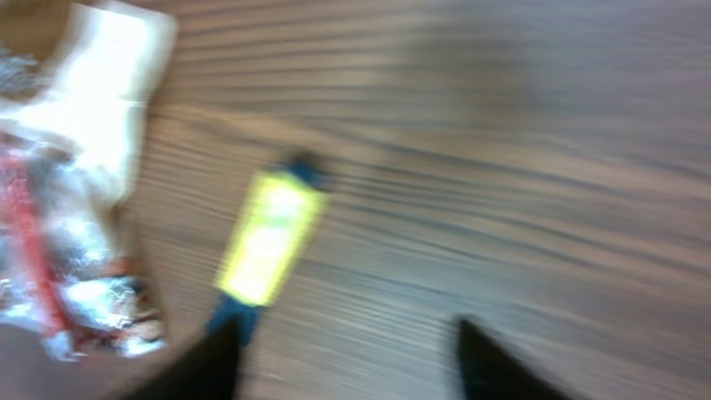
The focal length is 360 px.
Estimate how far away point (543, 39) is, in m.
0.129
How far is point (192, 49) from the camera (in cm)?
17.4
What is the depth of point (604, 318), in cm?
15.2
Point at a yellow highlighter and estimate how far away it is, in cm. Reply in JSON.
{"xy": [284, 203], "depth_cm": 17.0}
